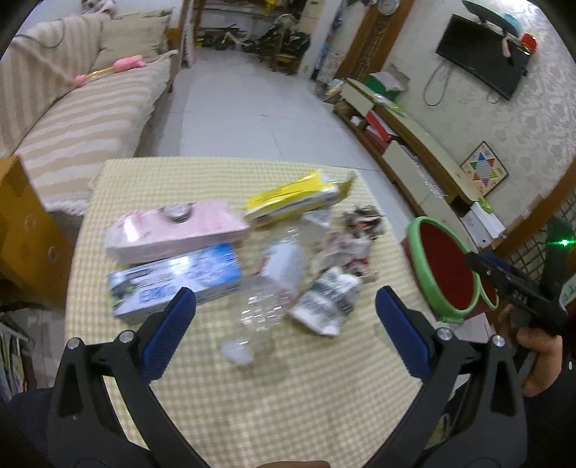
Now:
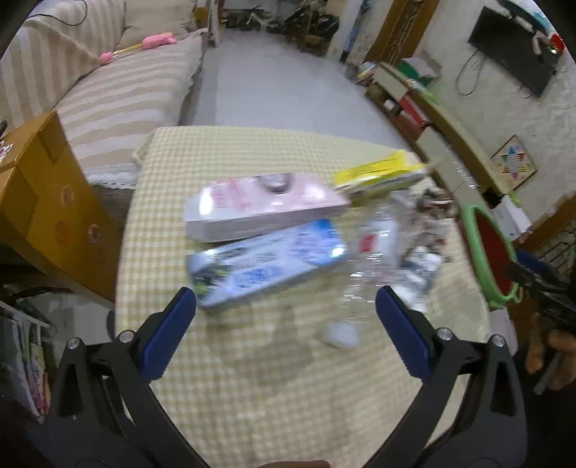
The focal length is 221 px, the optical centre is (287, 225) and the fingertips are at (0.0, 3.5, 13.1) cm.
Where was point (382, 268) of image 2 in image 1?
[274, 291]
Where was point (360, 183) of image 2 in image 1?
[265, 207]
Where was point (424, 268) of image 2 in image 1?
[333, 289]
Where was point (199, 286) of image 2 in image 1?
[114, 299]
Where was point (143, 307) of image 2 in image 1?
[83, 316]
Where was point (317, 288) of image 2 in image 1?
[222, 307]
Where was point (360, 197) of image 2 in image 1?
[268, 221]
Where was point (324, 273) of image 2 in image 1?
[228, 293]
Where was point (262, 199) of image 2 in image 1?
[163, 228]
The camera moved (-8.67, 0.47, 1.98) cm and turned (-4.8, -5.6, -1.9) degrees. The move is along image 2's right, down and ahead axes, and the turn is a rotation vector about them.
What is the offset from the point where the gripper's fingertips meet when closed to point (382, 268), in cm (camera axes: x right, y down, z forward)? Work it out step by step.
In image 1: (274, 291)
Lens distortion: too large to triangulate
Depth ≈ 19.4 cm
Right of the camera ≈ 9.0 cm
Down from the camera ≈ 4.1 cm
Offset = (right, down, depth) - fingertips = (9.0, 4.1, 19.4) - (0.0, 3.5, 13.1) = (9.0, 0.6, 6.3) cm
Between the fingers? no
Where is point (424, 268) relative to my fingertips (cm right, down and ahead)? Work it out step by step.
In image 1: (333, 289)
Lens distortion: too large to triangulate
Depth ≈ 22.3 cm
Right of the camera ≈ 16.2 cm
Down from the camera ≈ 5.0 cm
Offset = (right, down, depth) - fingertips = (16.2, 5.0, 22.3) - (0.0, 3.5, 13.1) = (16.2, 1.5, 9.2) cm
Between the fingers? no
